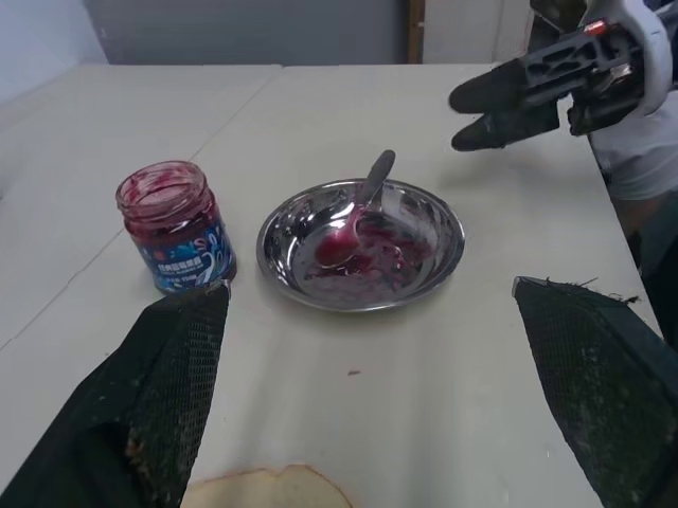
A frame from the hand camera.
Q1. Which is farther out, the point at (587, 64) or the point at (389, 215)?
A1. point at (389, 215)

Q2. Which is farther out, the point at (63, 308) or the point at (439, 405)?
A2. point at (63, 308)

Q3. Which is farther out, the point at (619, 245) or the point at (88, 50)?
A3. point at (88, 50)

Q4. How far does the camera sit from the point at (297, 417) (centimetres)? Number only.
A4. 21.2

